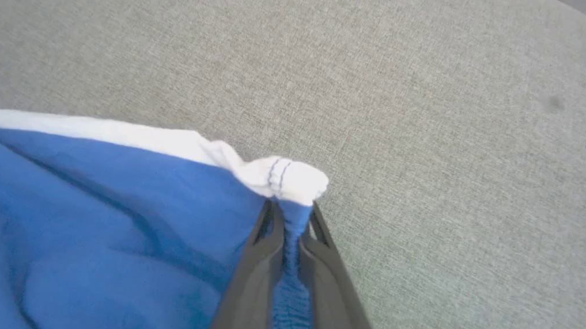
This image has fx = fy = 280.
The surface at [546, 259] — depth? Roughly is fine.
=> The range from the camera to the surface at [546, 259] is 6 in.
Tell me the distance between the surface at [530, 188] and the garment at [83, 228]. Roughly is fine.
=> Taking depth into account, the surface at [530, 188] and the garment at [83, 228] are 9 in apart.
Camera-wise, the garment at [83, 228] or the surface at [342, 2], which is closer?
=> Looking at the garment at [83, 228] and the surface at [342, 2], what sits nearer the lens is the garment at [83, 228].
